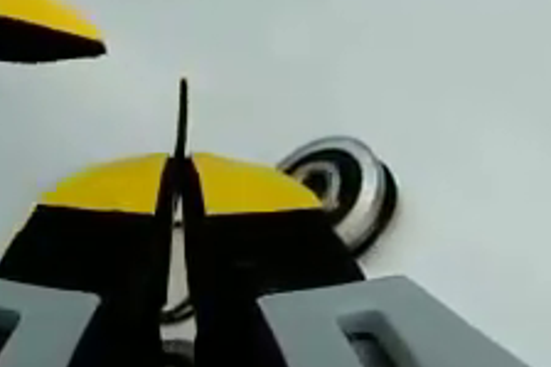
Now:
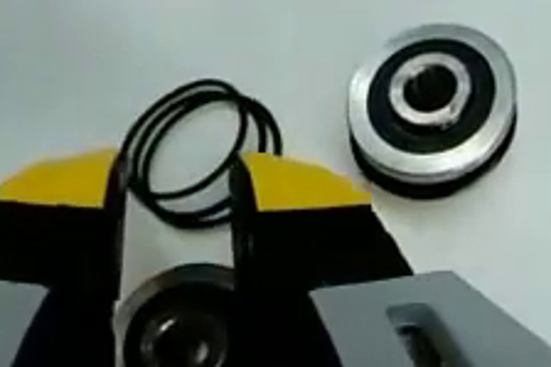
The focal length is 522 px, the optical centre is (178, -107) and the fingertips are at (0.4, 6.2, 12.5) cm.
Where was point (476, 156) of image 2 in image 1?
[353, 229]
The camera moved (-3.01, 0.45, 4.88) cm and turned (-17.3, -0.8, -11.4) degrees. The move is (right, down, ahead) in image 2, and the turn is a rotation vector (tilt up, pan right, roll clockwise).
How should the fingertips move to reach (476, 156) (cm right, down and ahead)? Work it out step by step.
In image 1: (353, 229)
Lens distortion: too large to triangulate
Estimated depth ≈ 8.9 cm
Right of the camera ≈ 6.4 cm
Down from the camera ≈ 5.7 cm
From the fingertips = (right, down, depth) - fingertips = (6.4, 5.7, 8.9) - (0.4, 6.2, 12.5) = (6.0, -0.5, -3.6) cm
Would the fingertips close on that exact spot? no
